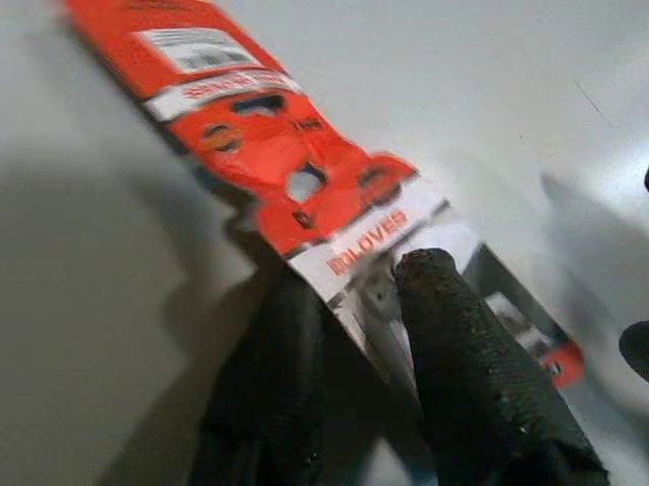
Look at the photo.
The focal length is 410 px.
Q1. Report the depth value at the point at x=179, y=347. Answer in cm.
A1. Roughly 9.0 centimeters.

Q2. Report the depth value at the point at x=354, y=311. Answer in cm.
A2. Roughly 8.8 centimeters.

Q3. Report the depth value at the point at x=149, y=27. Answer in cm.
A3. Roughly 10.4 centimeters.

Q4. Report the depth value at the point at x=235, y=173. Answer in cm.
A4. Roughly 9.0 centimeters.

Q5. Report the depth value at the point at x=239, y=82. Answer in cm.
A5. Roughly 10.8 centimeters.

